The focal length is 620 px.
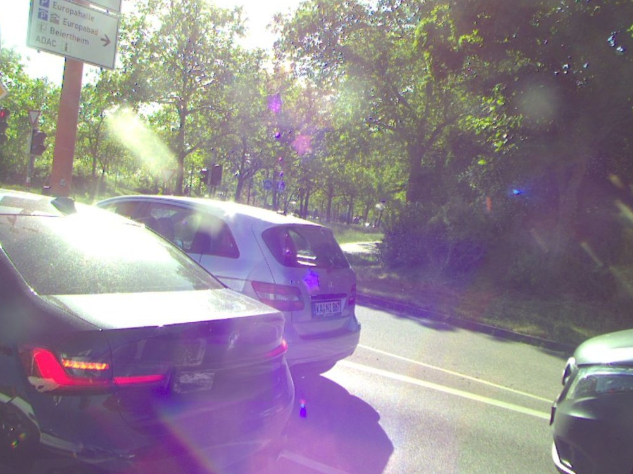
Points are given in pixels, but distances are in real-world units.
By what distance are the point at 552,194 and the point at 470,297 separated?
4.16m

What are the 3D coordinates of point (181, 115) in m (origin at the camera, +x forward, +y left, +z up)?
(36.95, 8.13, 7.03)

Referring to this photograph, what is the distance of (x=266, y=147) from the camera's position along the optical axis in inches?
1364

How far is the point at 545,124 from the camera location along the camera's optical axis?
14592 millimetres

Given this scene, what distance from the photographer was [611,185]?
17.5 metres

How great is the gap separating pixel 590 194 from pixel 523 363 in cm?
904

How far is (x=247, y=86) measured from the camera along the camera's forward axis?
33104 mm

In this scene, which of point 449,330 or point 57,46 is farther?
point 57,46

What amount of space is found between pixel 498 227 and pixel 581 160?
363 centimetres

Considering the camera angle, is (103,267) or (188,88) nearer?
(103,267)

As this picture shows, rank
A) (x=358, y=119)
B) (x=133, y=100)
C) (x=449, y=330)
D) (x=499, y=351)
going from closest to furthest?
(x=499, y=351) → (x=449, y=330) → (x=358, y=119) → (x=133, y=100)

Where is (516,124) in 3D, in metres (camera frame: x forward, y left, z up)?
(13.29, -4.18, 2.27)

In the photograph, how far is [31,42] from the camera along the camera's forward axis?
12.0m

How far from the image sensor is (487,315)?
1234 cm

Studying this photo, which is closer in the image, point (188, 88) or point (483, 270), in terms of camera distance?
point (483, 270)

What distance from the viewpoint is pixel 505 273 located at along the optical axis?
15.5 metres

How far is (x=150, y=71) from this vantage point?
34.6 m

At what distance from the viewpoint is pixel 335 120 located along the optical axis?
1222 inches

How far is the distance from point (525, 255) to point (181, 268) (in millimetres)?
13416

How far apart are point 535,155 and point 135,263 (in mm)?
11289

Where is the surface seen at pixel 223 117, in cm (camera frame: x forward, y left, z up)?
(3287, 494, 613)

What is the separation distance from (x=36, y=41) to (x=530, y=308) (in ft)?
37.2

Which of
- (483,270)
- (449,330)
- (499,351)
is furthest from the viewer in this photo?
(483,270)
